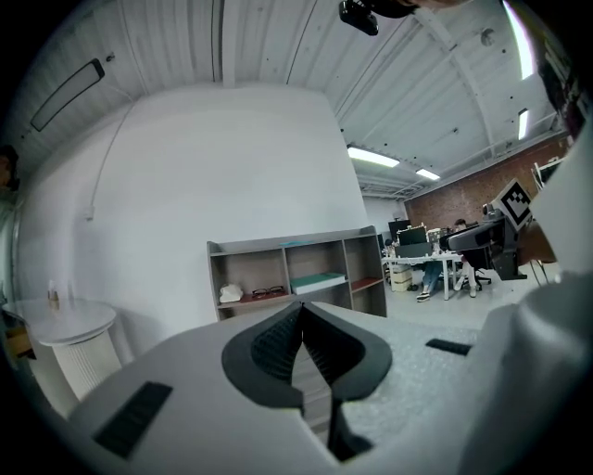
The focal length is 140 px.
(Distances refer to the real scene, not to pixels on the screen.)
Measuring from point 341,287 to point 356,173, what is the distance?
3.043 m

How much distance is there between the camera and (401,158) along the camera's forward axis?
8.190 feet

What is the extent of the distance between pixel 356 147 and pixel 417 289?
9.784 ft

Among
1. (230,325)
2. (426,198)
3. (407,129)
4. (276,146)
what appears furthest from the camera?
(426,198)

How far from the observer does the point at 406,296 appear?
2.217m

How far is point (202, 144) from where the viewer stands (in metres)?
0.673

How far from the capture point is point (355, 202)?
3.029 ft

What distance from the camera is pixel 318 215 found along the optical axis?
2.684 feet

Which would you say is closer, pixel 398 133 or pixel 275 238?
pixel 275 238

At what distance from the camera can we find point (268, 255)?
694 millimetres

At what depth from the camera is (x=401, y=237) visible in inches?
95.26

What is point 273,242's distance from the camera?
0.709 m

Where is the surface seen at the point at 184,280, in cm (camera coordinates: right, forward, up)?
(-55.1, 55.2, -21.7)

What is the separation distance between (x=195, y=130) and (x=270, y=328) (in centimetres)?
117.2

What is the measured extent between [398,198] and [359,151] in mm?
4043

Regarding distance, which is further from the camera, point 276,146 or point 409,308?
point 409,308

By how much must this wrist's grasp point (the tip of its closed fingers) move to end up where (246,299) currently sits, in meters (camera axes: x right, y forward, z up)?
(-0.233, 0.438, -0.218)

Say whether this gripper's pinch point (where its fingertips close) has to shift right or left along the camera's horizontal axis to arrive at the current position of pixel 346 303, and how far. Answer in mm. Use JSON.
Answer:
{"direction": "right", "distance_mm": 249}

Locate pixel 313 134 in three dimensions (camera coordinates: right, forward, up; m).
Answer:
(0.116, 0.932, 0.782)

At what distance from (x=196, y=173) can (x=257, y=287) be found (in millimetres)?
701

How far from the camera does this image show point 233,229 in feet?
2.181

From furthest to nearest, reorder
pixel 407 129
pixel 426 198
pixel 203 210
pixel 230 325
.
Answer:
1. pixel 426 198
2. pixel 407 129
3. pixel 203 210
4. pixel 230 325

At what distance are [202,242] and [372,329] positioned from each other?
2.456 feet

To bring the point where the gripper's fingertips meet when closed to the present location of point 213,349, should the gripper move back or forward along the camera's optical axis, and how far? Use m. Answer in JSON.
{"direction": "back", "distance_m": 0.062}

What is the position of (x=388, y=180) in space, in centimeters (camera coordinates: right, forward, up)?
(246.5, 329.8, 152.0)

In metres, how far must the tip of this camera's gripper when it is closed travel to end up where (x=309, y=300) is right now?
0.682
